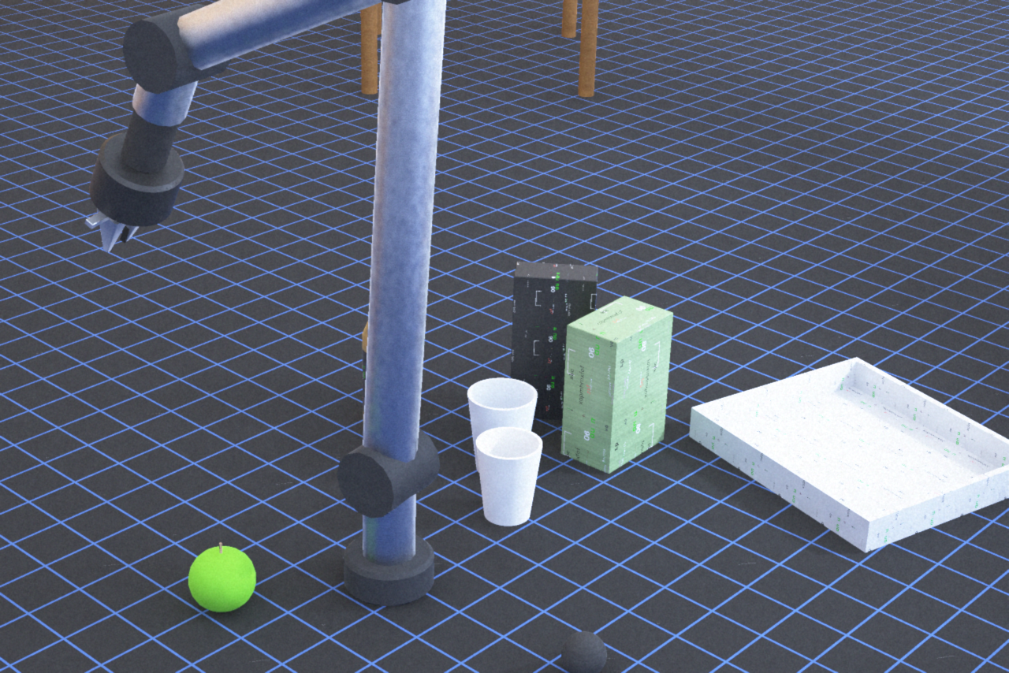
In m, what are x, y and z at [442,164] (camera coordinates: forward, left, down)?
(2.664, 0.096, -0.268)

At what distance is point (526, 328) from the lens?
6.130 feet

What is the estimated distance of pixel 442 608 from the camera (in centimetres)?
157.7

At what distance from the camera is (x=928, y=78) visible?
3157 mm

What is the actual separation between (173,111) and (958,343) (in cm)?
106.9

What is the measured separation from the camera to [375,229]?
1.44 meters

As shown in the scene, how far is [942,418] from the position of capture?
1.89 metres

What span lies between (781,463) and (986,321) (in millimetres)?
557

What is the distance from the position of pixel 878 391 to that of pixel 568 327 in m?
0.42

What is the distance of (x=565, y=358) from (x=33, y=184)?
109.1 centimetres

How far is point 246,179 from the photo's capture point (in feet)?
8.46

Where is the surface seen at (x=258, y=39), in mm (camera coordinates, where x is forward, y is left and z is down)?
(1428, 206, -249)

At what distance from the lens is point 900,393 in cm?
193.9

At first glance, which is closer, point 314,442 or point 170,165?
point 170,165

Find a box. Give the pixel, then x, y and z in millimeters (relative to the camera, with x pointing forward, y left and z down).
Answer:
[546,325], at (1865, -46, -12)

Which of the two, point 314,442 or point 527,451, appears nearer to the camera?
point 527,451

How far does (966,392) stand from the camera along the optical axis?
2.00 metres

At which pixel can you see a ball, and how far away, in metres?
[583,653], 1.466 metres

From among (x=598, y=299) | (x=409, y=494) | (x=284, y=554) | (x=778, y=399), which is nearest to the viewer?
(x=409, y=494)
